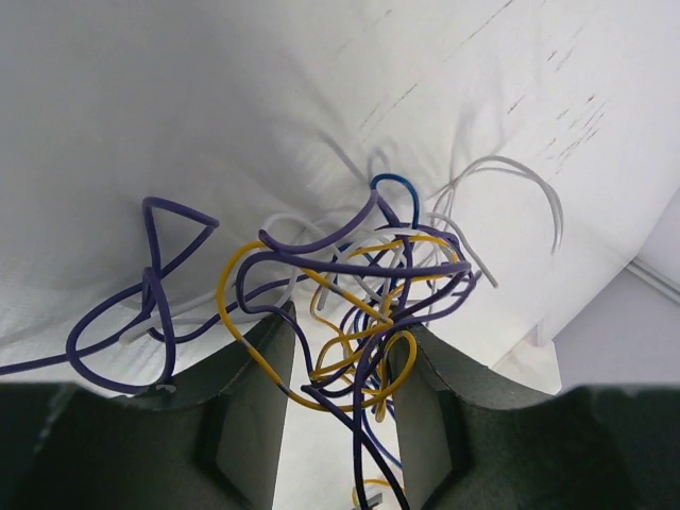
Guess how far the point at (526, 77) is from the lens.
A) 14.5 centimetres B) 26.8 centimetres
A)
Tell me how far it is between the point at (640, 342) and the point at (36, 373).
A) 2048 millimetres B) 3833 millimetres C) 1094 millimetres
C)
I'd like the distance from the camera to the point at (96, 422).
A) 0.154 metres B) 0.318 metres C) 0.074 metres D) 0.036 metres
D)
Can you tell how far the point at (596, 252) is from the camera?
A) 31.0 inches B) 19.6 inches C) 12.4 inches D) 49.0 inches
B)
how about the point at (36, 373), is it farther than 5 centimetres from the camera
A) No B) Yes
B)
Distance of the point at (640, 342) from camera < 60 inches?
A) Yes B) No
A)
